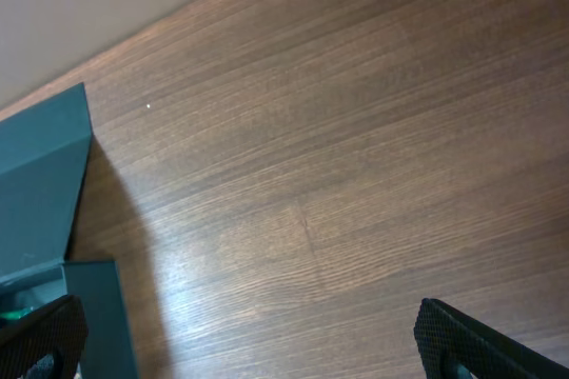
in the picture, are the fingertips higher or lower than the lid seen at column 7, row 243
lower
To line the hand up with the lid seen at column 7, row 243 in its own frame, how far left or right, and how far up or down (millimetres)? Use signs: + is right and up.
(-274, -142)
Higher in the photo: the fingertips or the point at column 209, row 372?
the fingertips
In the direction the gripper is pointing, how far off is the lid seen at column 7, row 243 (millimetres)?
245
